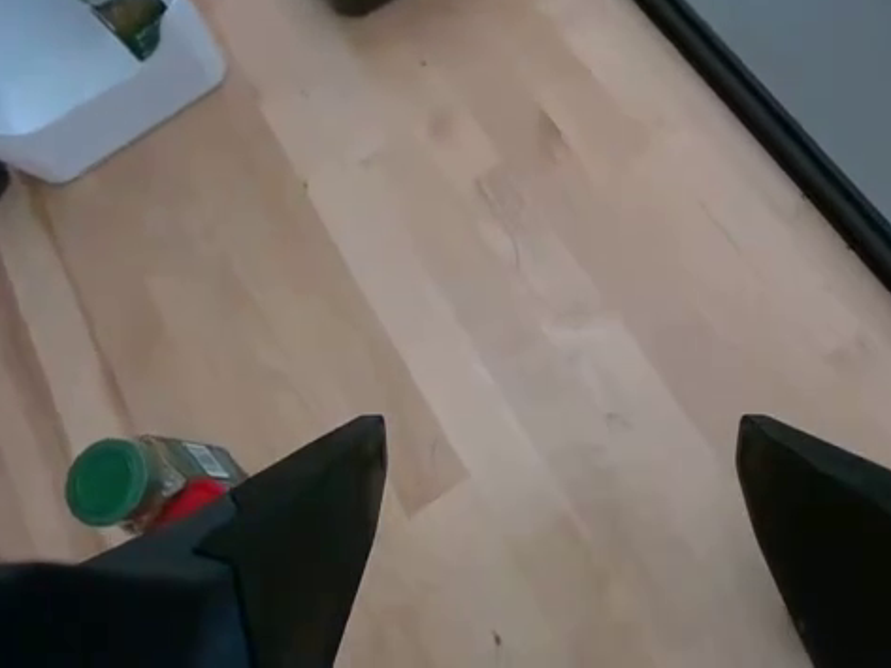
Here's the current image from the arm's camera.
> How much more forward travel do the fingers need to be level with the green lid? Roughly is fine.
17 cm from the fingertips.
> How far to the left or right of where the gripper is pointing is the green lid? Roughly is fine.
Best guess: 21 cm to the left.
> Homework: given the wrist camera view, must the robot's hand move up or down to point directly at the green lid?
In the picture, down.
